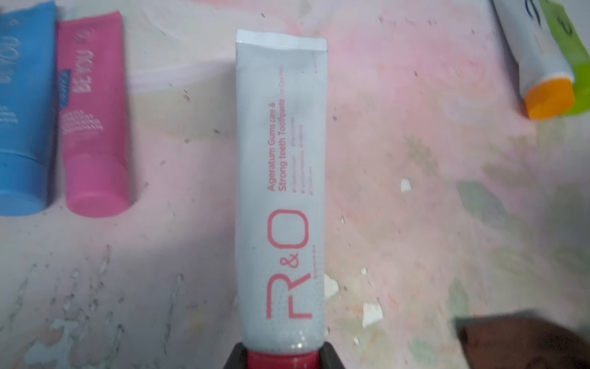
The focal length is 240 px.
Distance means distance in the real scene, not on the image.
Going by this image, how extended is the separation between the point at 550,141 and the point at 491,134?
60 mm

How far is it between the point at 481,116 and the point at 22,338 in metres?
0.354

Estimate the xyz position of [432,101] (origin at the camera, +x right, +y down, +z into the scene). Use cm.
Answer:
(11.9, -6.6, 22.3)

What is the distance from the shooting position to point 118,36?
0.583 feet

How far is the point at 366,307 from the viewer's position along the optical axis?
149 millimetres

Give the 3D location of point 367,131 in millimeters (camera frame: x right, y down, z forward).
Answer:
(57, -38, 198)

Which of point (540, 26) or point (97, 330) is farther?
point (540, 26)

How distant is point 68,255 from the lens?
127mm

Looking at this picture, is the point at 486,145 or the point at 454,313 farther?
the point at 486,145

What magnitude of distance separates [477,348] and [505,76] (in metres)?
0.236

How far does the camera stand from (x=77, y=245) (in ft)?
0.425

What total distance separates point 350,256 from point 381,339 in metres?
0.050

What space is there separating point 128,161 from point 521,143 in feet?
1.041

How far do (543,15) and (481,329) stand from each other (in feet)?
0.933

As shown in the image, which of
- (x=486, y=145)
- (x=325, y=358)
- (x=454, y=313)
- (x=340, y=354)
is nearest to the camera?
(x=325, y=358)

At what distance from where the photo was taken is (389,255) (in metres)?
0.165

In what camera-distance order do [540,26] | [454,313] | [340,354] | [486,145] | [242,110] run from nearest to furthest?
[242,110] < [340,354] < [454,313] < [486,145] < [540,26]

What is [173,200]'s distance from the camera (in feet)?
0.489

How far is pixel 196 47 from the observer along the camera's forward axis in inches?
7.69

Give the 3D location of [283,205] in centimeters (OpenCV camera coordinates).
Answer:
(-0.5, 0.9, 9.7)

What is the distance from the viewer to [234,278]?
140 millimetres

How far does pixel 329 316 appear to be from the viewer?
0.143m

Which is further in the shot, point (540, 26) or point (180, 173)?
point (540, 26)
